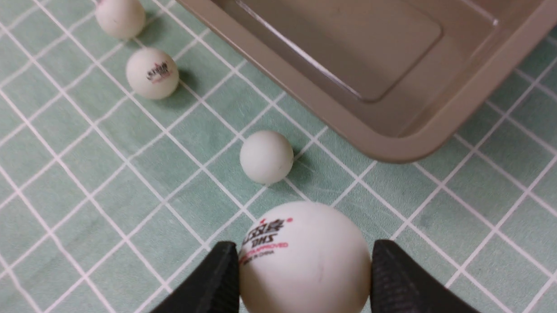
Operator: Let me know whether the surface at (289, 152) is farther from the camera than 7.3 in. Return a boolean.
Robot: true
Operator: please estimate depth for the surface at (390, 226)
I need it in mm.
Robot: 297 mm from the camera.
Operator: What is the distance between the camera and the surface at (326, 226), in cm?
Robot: Depth: 10.8 cm.
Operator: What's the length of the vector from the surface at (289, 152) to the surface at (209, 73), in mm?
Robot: It's about 115 mm.
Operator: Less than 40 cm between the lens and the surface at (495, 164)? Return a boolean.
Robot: true
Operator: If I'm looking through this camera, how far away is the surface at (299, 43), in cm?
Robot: Its depth is about 35.7 cm.
